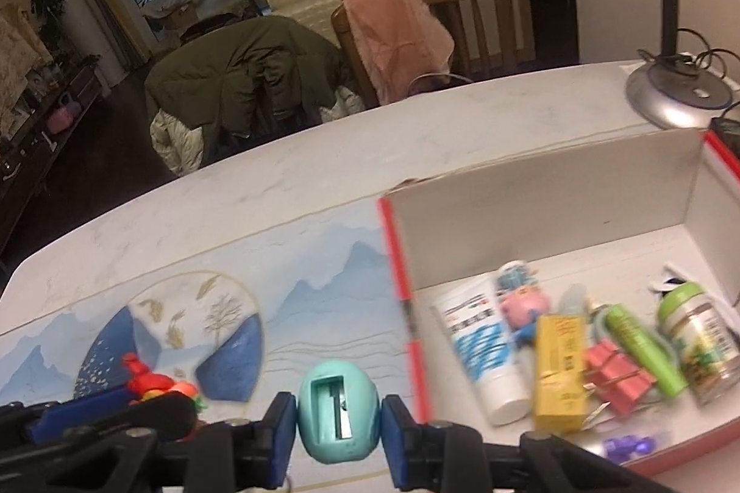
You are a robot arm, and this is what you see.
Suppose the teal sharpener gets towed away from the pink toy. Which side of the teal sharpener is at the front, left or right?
left
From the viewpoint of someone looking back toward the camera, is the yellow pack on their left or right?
left
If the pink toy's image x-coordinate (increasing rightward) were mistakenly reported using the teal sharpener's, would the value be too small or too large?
too small
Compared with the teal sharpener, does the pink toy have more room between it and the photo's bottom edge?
yes
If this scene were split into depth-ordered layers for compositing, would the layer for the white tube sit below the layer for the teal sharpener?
yes
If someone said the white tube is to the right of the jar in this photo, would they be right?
no
